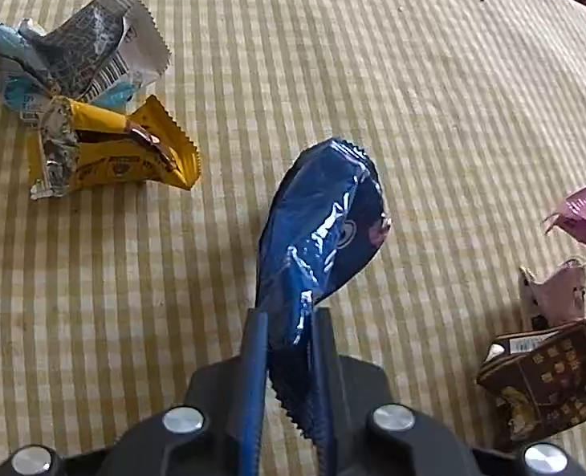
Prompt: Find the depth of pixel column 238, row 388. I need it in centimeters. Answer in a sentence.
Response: Pixel column 238, row 388 has a depth from the camera of 8.8cm.

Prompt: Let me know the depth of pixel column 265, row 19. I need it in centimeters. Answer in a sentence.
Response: The estimated depth of pixel column 265, row 19 from the camera is 27.9cm.

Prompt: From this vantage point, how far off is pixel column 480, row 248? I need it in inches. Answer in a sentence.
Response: Pixel column 480, row 248 sits 10.0in from the camera.

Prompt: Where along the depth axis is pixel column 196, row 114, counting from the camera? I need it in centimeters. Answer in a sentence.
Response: Along the camera's viewing axis, pixel column 196, row 114 is 24.0cm out.

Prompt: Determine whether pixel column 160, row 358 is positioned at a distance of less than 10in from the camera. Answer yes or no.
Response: Yes.

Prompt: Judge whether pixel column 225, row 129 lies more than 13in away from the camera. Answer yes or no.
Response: No.

